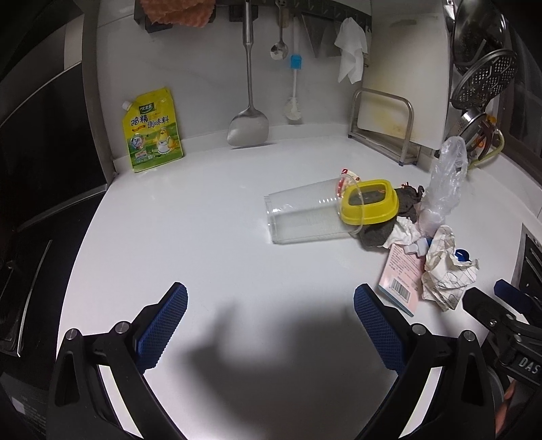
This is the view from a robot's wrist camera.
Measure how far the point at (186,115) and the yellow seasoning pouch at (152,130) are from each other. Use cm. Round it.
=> About 8 cm apart.
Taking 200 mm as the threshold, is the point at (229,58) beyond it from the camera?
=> Yes
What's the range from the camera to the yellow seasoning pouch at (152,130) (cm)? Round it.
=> Maybe 37 cm.
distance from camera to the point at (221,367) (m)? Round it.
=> Maybe 0.13 m.
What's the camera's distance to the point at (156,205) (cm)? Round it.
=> Its depth is about 29 cm.
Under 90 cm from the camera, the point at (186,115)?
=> Yes
